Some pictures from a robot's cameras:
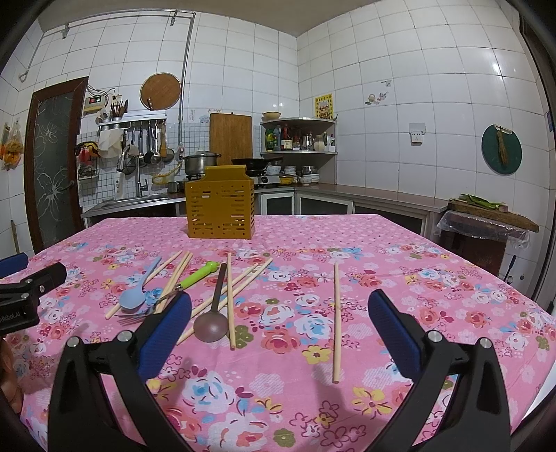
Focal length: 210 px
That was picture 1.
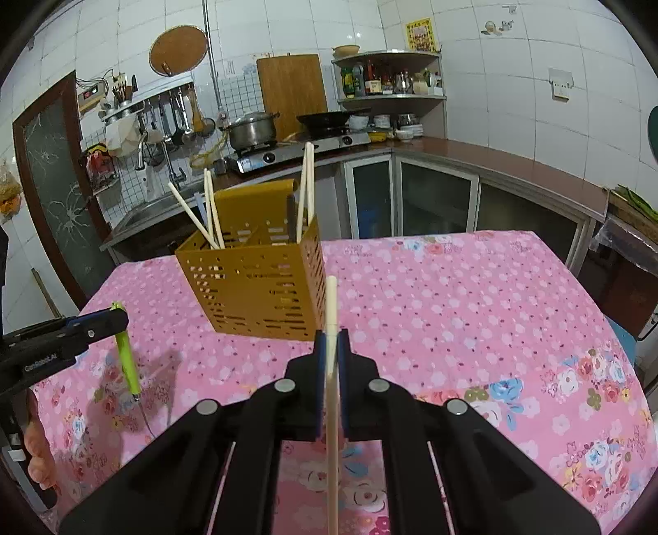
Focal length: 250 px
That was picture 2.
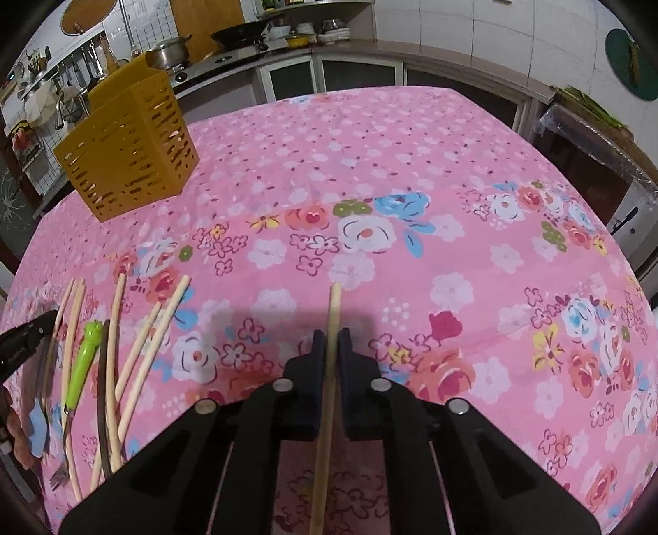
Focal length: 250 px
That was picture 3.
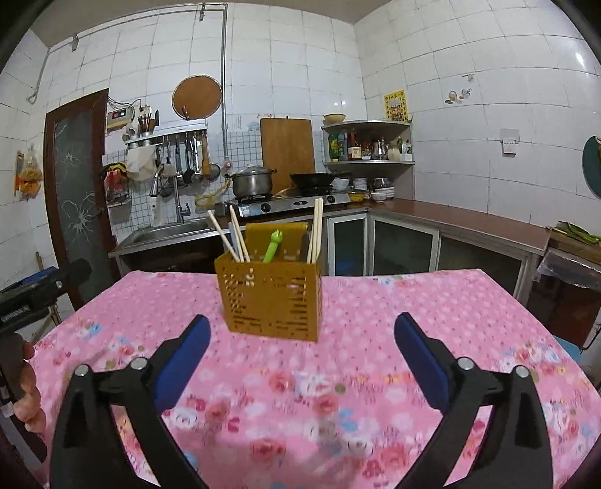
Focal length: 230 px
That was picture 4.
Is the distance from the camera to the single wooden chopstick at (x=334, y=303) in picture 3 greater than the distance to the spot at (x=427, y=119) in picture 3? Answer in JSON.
{"result": false}
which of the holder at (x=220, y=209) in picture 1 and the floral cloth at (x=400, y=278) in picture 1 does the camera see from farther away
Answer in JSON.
{"result": "holder"}
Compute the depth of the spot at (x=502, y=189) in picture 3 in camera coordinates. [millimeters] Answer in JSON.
{"result_mm": 178}
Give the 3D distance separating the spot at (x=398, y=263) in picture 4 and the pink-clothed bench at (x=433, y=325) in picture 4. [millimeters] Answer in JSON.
{"result_mm": 1081}
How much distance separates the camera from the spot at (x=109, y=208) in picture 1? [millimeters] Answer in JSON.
{"result_mm": 942}
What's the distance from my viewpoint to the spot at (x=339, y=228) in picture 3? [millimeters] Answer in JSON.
{"result_mm": 166}
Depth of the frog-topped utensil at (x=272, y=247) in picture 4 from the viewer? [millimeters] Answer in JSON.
{"result_mm": 363}
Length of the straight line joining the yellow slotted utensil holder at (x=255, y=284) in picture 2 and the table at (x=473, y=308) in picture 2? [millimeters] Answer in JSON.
{"result_mm": 268}
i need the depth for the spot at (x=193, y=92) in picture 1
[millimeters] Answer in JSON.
{"result_mm": 1512}
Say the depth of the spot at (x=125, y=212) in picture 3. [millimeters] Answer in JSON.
{"result_mm": 223}
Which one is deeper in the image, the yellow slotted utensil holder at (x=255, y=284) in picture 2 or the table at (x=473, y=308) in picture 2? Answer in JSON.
{"result": "table"}
